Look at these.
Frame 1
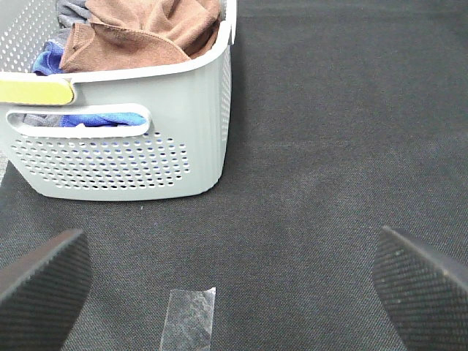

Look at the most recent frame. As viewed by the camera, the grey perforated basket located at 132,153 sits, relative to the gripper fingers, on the left.
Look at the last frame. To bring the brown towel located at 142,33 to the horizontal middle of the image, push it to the right.
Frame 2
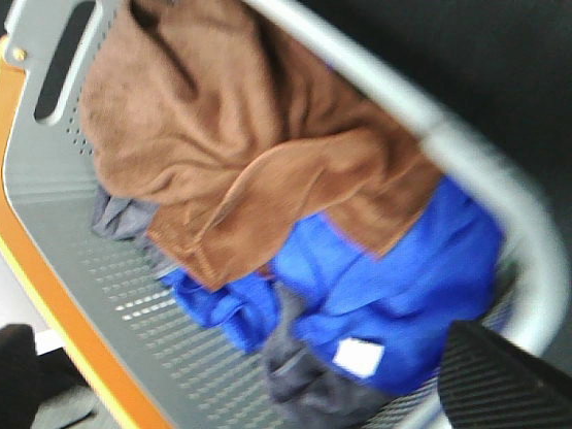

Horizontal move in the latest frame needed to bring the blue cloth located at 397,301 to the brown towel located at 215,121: left.
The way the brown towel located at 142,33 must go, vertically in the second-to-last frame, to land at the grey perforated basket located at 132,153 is down.
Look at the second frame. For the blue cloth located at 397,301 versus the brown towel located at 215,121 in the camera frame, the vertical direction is down.
